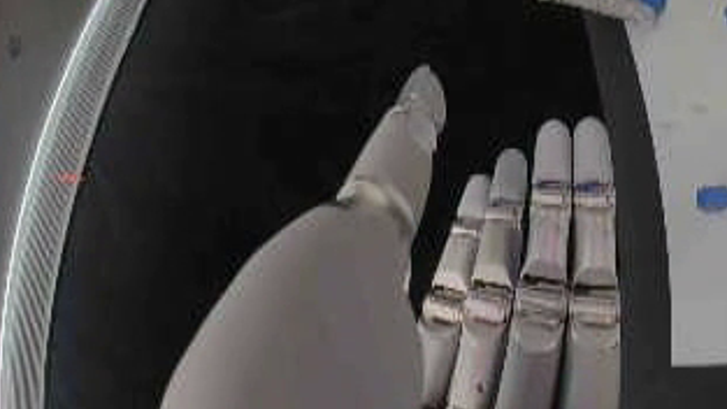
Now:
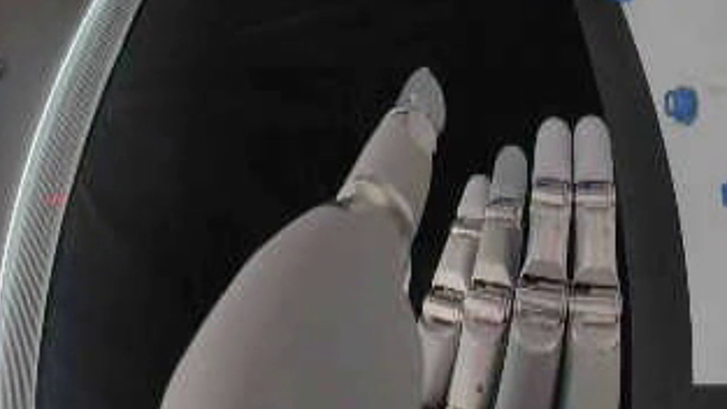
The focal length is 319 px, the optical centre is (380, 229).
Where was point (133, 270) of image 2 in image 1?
[145, 247]
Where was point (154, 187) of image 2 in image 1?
[167, 166]
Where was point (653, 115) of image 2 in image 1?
[646, 123]
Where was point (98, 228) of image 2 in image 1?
[110, 205]
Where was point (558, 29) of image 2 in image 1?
[566, 30]
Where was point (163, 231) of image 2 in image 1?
[176, 209]
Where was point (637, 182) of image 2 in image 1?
[630, 183]
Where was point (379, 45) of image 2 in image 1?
[392, 38]
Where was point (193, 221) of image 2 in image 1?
[206, 201]
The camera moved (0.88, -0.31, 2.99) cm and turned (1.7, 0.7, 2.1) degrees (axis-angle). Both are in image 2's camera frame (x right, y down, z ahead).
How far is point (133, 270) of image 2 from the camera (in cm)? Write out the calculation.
In image 1: (145, 247)
Lens distortion: too large to triangulate
Depth by eye ≈ 73.9 cm
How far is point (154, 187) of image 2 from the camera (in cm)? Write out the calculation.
In image 1: (167, 166)
Lens distortion: too large to triangulate
Depth by eye ≈ 80.6 cm
